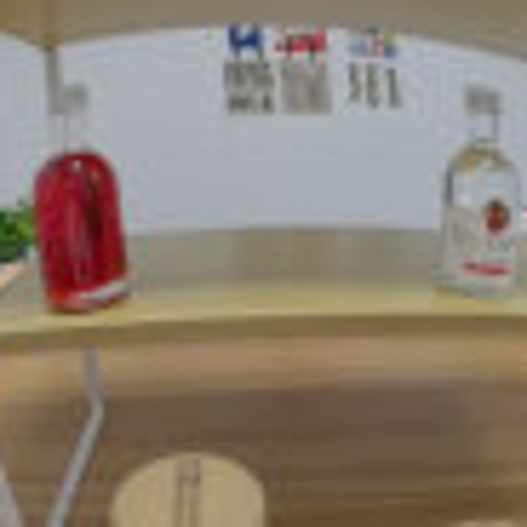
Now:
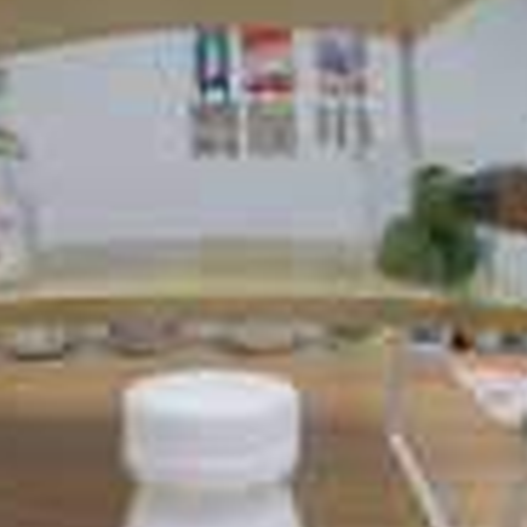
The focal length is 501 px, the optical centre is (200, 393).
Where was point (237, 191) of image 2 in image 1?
[274, 148]
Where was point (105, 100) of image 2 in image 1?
[137, 58]
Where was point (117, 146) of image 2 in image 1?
[151, 104]
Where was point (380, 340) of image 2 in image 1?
hidden
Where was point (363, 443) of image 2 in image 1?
out of view
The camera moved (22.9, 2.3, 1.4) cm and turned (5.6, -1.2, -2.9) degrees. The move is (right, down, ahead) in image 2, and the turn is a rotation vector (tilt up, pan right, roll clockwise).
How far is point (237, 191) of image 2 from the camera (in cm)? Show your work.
Match in image 1: (274, 148)
Lens distortion: too large to triangulate
Depth ~ 185.9 cm
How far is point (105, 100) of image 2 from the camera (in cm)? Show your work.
Match in image 1: (137, 58)
Lens distortion: too large to triangulate
Depth ~ 174.0 cm
